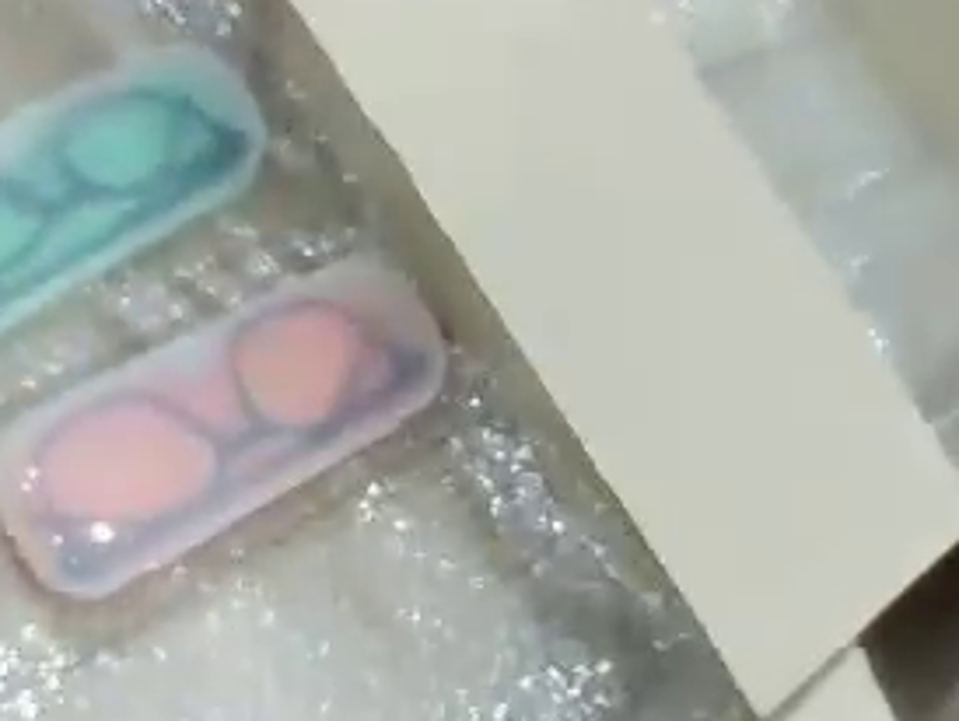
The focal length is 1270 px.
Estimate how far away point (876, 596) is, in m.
0.40
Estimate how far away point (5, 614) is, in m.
0.38
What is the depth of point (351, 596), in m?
0.43
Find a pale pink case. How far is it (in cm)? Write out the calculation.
Pixel: (218, 428)
Edges: (9, 534), (426, 312)
Apparent size = √((426 − 9)² + (534 − 312)²) = 472 px
Real size ≈ 16.5 cm
Distance = focal length × real size / apparent size = 1270 × 16.5 / 472 = 44.4 cm
